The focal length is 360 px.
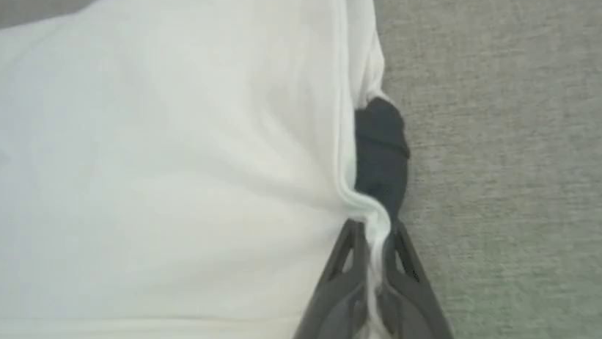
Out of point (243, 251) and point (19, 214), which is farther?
point (19, 214)

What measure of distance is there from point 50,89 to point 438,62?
0.486 ft

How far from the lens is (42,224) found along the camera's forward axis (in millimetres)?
145

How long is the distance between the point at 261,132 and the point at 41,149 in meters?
0.090

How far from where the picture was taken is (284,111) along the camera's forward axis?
122 millimetres

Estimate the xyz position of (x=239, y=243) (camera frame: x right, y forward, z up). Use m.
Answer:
(-0.019, 0.118, -0.024)

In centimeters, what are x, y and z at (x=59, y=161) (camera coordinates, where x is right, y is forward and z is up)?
(-9.0, 14.9, 0.3)

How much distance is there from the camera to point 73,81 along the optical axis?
15.5cm

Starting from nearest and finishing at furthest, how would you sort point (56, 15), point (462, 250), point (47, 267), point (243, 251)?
point (462, 250) < point (243, 251) < point (47, 267) < point (56, 15)

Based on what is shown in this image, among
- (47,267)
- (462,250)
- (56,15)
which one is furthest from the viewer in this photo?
(56,15)

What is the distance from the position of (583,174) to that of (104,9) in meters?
0.181

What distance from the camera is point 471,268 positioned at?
0.298ft

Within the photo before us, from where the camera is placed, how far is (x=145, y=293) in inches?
4.94

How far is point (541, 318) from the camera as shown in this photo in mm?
83

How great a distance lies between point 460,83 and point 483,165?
0.087 ft

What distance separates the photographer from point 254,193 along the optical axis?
12.1 cm

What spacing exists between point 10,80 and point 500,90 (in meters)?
0.189

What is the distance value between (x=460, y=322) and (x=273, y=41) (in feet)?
0.353

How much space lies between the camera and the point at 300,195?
0.372 ft

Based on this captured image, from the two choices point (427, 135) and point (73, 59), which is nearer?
point (427, 135)

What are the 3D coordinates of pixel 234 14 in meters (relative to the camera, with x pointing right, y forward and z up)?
(-0.024, 0.139, 0.056)

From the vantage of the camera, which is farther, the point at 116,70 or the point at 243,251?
the point at 116,70

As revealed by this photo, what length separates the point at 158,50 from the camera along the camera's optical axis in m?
0.145
